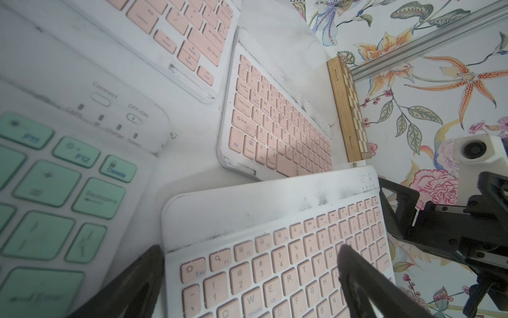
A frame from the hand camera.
1. How far to the left or right of where the gripper is pointing is the wooden chessboard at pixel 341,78 in millimeters?
213 mm right
2. How far to the left or right of where the gripper is pointing is the mint green keypad at pixel 48,299 in millimeters?
75 mm left
3. How far must I push the gripper forward so the fingertips line up with the wooden chessboard in millimeters?
391 mm
4. Is moving up or moving down in the wrist cam view what aims the gripper at the wooden chessboard?
Up
